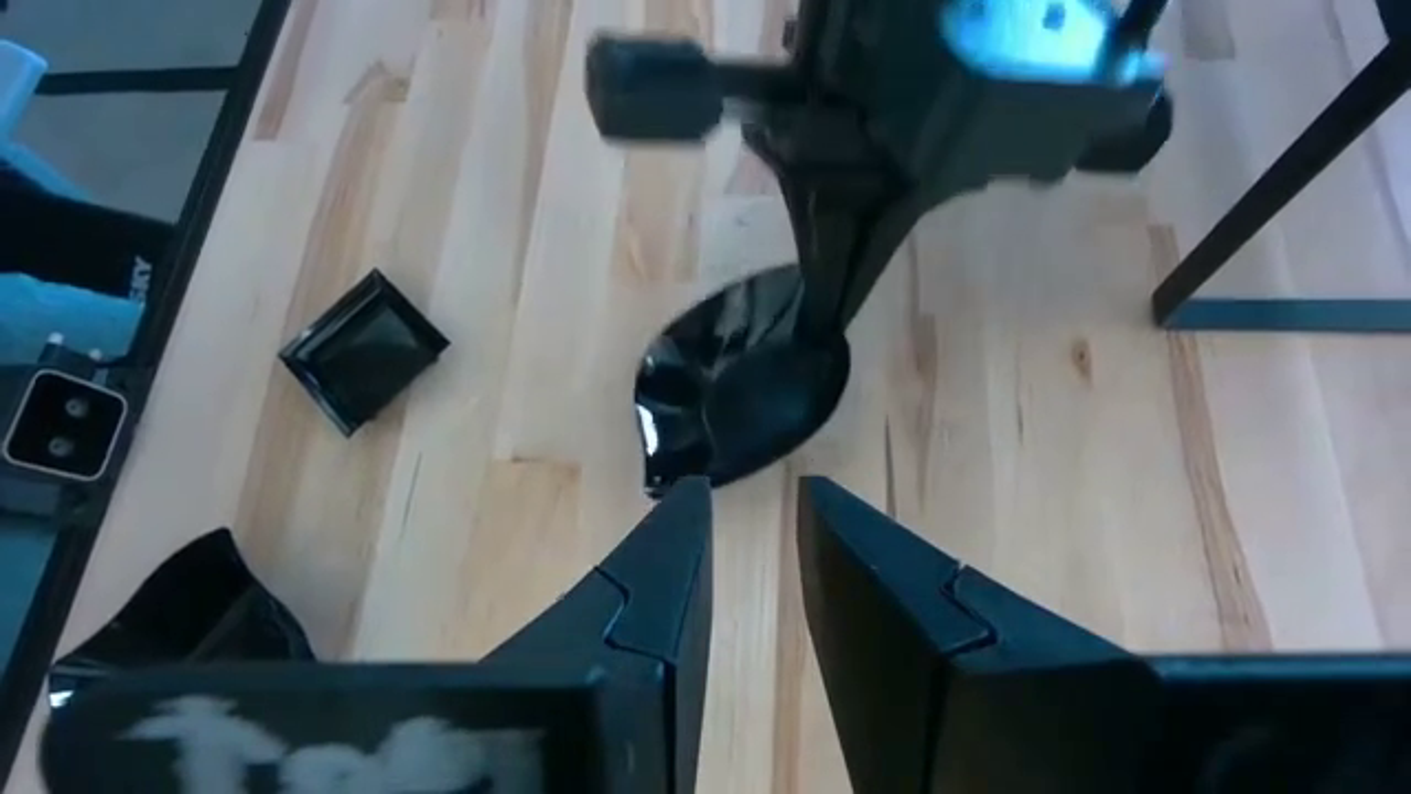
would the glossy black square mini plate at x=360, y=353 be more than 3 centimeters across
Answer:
Yes.
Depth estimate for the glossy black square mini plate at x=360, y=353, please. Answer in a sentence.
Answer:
From where the picture was taken, the glossy black square mini plate at x=360, y=353 is about 34.0 centimeters away.
